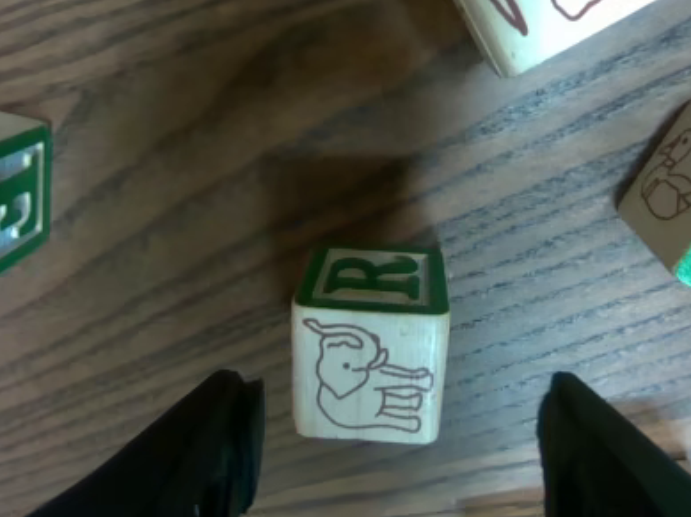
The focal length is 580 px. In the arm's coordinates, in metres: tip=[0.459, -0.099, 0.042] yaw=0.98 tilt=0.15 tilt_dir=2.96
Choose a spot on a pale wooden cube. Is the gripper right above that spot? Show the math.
Pale wooden cube: pixel (370, 302)
Going straight down, the gripper lands at: (381, 356)
Offset right in the picture ~ -0.003 m
Offset up in the picture ~ 0.009 m
Picture right, in the arm's axes = (cos(yaw), sin(yaw)) = (cos(0.98), sin(0.98)) = (0.557, 0.830)
Picture up, in the arm's axes = (-sin(yaw), cos(yaw)) = (-0.830, 0.557)
Move = offset right * picture right + offset up * picture up = -0.003 * (0.557, 0.830) + 0.009 * (-0.830, 0.557) = (-0.009, 0.003) m
Target = tip + move = (0.459, -0.099) + (-0.009, 0.003) = (0.450, -0.096) m
Length of the move = sqrt((-0.009)**2 + 0.003**2) = 0.009 m
Lined up (within 0.02 m)? 0.009 < 0.02, so yes
